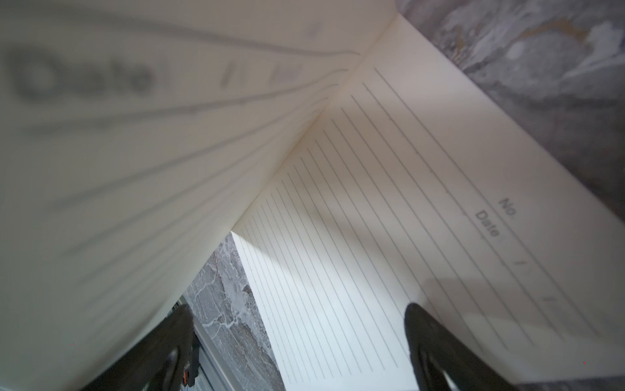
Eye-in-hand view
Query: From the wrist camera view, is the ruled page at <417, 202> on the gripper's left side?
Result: No
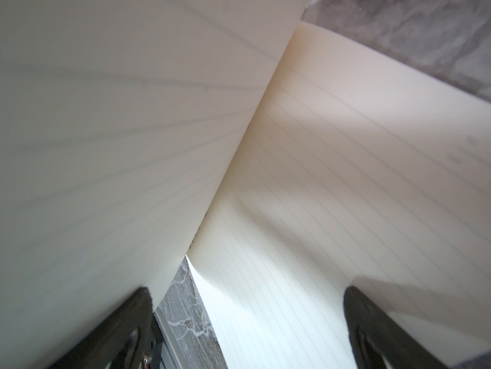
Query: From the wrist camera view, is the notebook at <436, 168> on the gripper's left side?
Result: No
